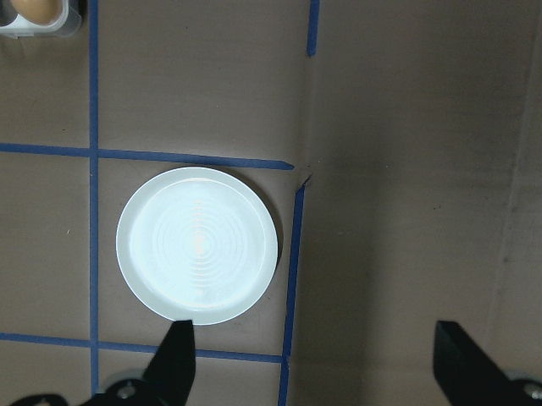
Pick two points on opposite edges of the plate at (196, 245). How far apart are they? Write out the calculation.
Physical size ≈ 18.3 cm
Edge pixels: (116, 230), (276, 261)
Size in pixels = √((276 − 116)² + (261 − 230)²) = 163 px
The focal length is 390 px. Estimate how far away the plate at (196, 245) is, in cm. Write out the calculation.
Depth = focal length × physical size ÷ size in pixels = 390 × 18.3 ÷ 163 = 43.8 cm
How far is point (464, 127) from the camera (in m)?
0.42
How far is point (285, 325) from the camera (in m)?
0.46
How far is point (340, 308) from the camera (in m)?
0.46
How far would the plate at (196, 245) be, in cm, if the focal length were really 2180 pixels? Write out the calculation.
Depth = focal length × physical size ÷ size in pixels = 2180 × 18.3 ÷ 163 = 244.7 cm
